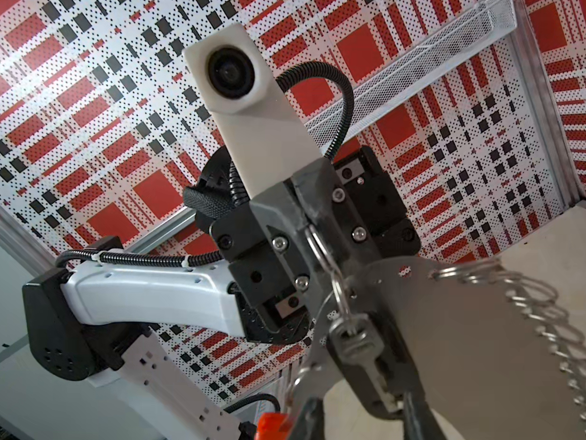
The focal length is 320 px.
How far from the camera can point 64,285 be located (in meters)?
0.355

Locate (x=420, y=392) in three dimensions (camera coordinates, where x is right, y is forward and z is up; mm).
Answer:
(52, 118, -65)

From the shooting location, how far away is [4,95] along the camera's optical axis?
70.3cm

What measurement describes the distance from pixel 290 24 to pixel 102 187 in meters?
0.472

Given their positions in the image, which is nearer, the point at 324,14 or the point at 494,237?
the point at 324,14

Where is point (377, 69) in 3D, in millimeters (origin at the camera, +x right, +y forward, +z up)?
(171, 624, 276)

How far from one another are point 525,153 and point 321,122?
45.9cm

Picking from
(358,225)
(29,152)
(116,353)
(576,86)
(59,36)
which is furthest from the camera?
(29,152)

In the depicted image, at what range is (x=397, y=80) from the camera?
1.809 feet

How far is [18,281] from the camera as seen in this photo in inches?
32.84

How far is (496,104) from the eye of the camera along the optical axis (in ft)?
2.017

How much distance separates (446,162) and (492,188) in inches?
5.05

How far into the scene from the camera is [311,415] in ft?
0.268

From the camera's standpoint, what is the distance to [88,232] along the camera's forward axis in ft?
2.506

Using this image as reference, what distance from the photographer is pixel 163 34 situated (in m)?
0.650

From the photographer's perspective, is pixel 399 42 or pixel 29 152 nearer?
pixel 399 42

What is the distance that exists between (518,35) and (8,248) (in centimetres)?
105.8
